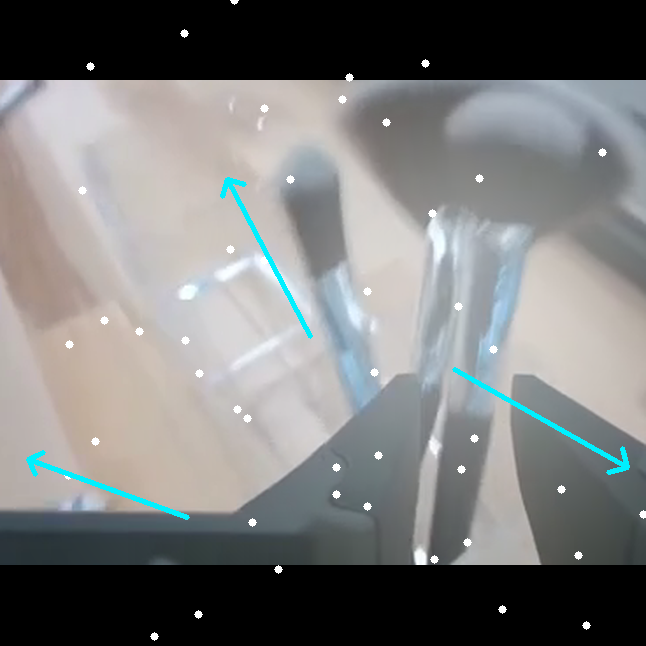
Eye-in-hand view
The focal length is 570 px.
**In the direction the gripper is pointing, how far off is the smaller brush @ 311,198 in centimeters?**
1.7

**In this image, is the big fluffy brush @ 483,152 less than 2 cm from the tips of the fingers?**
no

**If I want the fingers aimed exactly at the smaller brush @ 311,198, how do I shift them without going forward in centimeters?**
3.0 to the left; 3.4 up

